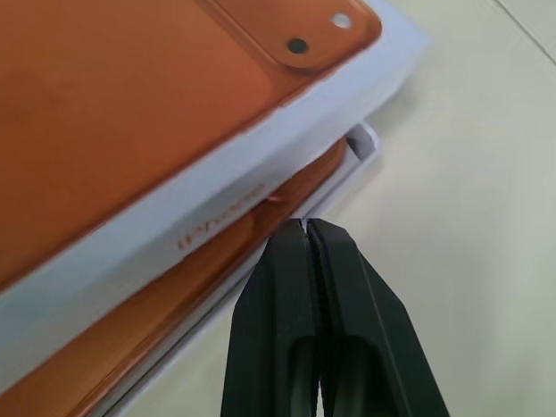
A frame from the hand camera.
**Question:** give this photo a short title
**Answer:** gripper beside an orange phone box

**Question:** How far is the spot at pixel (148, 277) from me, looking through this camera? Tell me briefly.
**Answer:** About 3.6 in.

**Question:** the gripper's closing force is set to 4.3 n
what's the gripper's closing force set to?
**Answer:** the gripper's closing force is set to 4.3 n.

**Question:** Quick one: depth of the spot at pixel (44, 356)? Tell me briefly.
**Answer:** Depth: 3.3 in.

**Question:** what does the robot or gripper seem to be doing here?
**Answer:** opening or closing a phone box

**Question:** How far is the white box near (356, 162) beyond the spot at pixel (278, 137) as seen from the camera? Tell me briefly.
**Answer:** 1.8 in behind.

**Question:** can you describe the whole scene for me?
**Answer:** a white box with a big orange phone picture on top sits on a pale surface, tilted across the left side of the view. just below it there's a white tray with something orange and phone-like in it. dark gripper fingers reach up from the bottom, and the image is a bit blurry.

